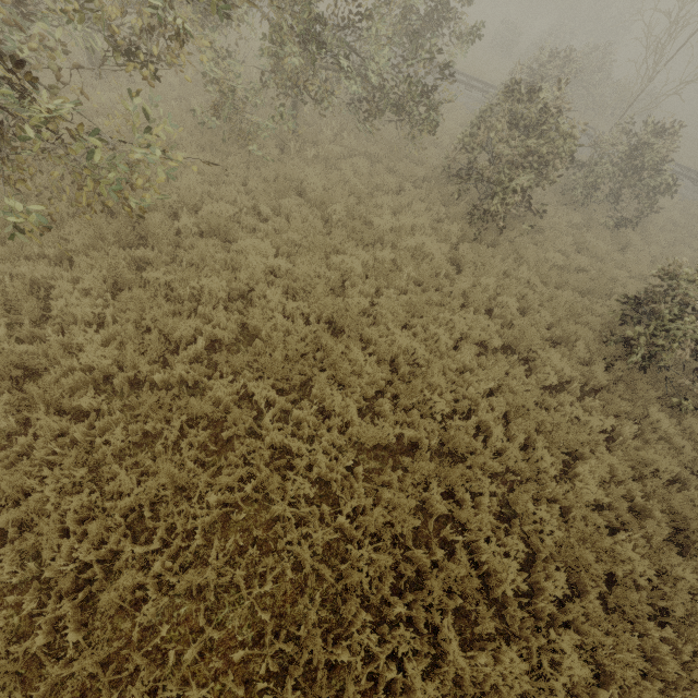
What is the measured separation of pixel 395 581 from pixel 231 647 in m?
2.10

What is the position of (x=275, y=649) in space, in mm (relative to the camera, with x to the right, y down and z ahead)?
(-856, 3494, 4059)

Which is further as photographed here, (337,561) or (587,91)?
(587,91)

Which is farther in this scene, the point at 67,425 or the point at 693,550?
the point at 693,550

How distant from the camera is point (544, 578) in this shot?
5.22m

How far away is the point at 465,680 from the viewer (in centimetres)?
435

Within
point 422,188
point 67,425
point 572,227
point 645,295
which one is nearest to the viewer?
point 67,425

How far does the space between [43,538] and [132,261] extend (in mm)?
5060

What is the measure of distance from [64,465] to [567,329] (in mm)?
10216

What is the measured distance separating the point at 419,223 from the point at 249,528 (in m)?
8.46

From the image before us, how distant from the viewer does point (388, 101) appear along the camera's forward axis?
936cm

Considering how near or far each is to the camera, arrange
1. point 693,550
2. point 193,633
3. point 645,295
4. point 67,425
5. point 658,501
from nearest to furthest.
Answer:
point 193,633 < point 67,425 < point 693,550 < point 658,501 < point 645,295

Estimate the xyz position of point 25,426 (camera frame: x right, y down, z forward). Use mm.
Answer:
(-4557, 1099, 4918)

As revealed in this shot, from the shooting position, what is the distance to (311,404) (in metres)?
6.12

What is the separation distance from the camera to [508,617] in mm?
5047

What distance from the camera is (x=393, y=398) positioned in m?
6.79

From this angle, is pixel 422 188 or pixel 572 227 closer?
pixel 422 188

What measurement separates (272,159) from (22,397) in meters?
7.21

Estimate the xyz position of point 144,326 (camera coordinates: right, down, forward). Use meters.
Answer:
(-3.69, -0.40, 6.29)

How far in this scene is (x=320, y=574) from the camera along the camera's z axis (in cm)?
482

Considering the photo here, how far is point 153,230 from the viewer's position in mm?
7012

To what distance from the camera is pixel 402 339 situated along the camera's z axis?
23.0 ft

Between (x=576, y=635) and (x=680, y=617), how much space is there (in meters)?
2.48
